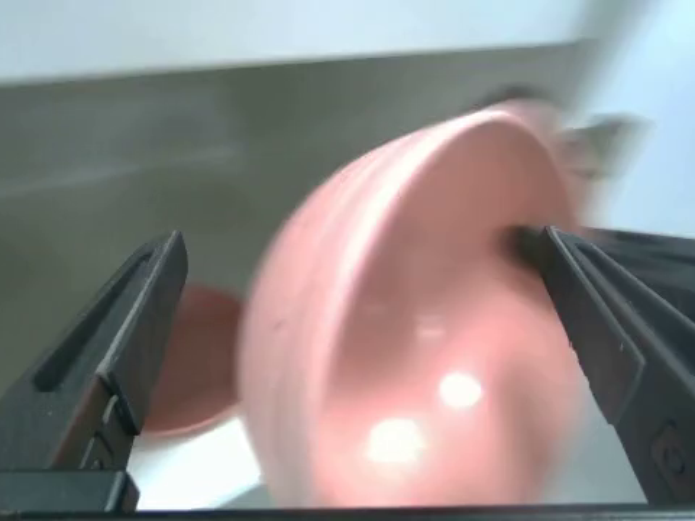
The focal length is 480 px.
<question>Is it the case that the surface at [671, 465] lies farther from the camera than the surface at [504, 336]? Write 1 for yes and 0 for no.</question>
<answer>0</answer>
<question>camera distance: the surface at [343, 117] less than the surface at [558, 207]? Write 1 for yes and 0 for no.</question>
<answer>0</answer>
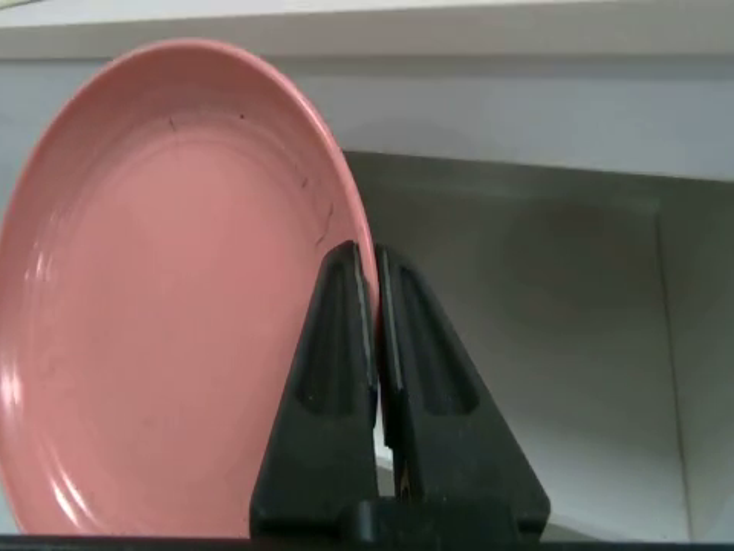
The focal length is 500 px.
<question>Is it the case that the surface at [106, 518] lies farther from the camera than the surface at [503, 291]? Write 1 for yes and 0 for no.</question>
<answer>0</answer>
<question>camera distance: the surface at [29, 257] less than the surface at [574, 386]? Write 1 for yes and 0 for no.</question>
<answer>1</answer>
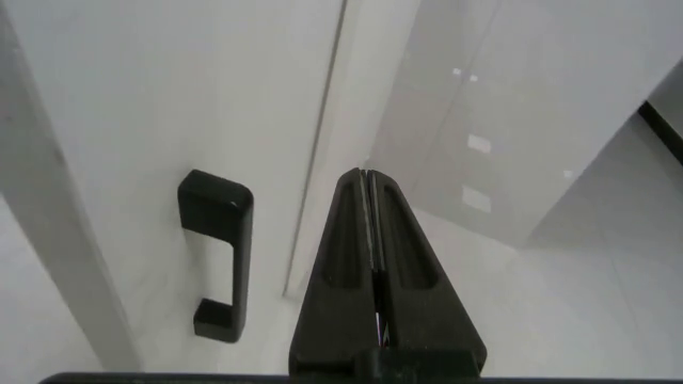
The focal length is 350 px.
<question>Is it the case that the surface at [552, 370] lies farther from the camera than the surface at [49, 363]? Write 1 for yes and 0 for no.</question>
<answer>1</answer>
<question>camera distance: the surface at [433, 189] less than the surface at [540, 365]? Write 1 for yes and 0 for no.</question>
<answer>0</answer>
